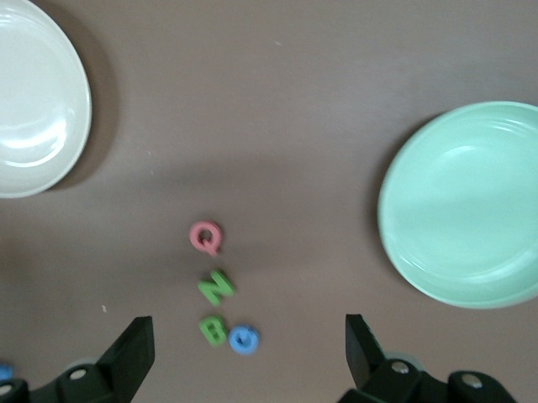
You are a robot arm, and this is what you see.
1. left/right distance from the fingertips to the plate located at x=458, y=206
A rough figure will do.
It's 20 cm to the right.
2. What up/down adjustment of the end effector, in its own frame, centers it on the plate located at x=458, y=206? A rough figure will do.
The gripper should go 4 cm up.
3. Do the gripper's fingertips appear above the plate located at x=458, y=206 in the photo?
No.
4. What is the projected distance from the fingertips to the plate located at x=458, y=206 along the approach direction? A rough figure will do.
Still 17 cm.
